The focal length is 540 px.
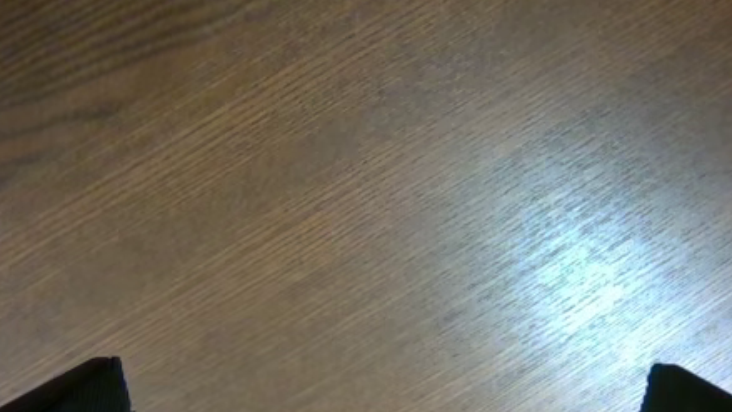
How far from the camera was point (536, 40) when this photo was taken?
21.9 centimetres

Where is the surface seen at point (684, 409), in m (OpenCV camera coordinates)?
(0.049, 0.031, 0.082)

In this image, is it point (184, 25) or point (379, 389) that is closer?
point (184, 25)

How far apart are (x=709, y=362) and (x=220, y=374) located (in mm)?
244

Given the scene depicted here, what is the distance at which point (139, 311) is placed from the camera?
23.2 centimetres

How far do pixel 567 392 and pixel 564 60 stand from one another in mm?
162

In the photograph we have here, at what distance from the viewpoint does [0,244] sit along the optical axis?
218mm

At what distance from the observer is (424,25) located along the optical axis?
0.212 meters

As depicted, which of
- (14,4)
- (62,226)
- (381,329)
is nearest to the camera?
(14,4)

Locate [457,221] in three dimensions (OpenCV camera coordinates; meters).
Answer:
(0.040, 0.006, 0.237)

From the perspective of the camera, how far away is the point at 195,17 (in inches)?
7.95

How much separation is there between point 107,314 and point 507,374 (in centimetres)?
18.4

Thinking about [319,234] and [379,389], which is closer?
[319,234]

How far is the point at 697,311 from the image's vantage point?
26.5cm

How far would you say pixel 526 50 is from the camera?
21.9cm

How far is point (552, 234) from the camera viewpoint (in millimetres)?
244

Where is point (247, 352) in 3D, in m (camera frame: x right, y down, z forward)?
(-0.052, 0.065, 0.243)

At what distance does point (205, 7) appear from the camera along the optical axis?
20.1 cm

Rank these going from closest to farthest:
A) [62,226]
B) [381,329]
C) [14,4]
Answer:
[14,4] < [62,226] < [381,329]

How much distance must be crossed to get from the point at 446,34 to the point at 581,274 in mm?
128

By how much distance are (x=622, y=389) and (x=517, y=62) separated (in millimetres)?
175

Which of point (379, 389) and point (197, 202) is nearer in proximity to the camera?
point (197, 202)

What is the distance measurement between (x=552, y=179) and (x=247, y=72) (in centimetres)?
13.7
